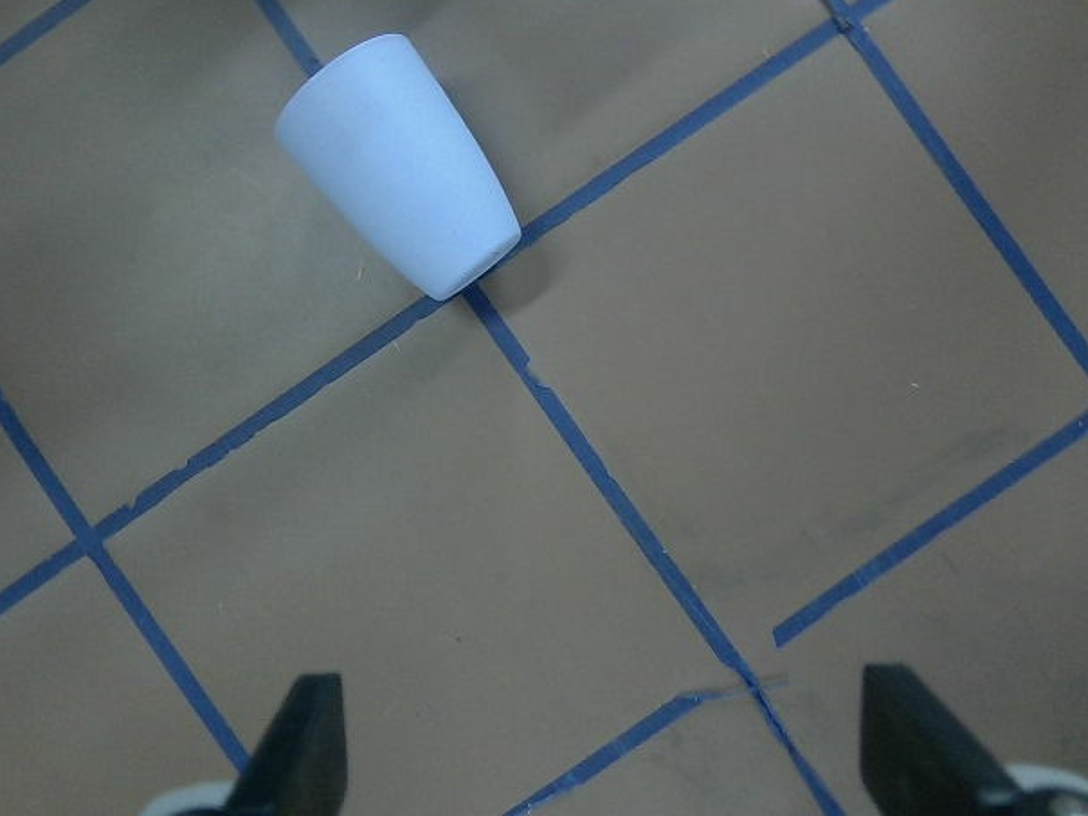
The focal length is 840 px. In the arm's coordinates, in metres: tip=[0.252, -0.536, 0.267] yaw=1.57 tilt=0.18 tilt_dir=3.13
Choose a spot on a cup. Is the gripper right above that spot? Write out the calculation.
Cup: at (373, 126)
Going straight down, the gripper lands at: (563, 536)
Offset right in the picture ≈ -0.081 m
Offset up in the picture ≈ 0.187 m
Picture right, in the arm's axes = (cos(yaw), sin(yaw)) = (cos(1.57), sin(1.57)) = (0.001, 1.000)
Picture up, in the arm's axes = (-sin(yaw), cos(yaw)) = (-1.000, 0.001)
Move = offset right × picture right + offset up × picture up = -0.081 × (0.001, 1.000) + 0.187 × (-1.000, 0.001) = (-0.187, -0.081) m
Goal = tip + move = (0.252, -0.536) + (-0.187, -0.081) = (0.065, -0.617) m
Distance to move = √((-0.187)² + (-0.081)²) = 0.204 m
Lined up (within 0.02 m)? 0.204 ≥ 0.02, so no
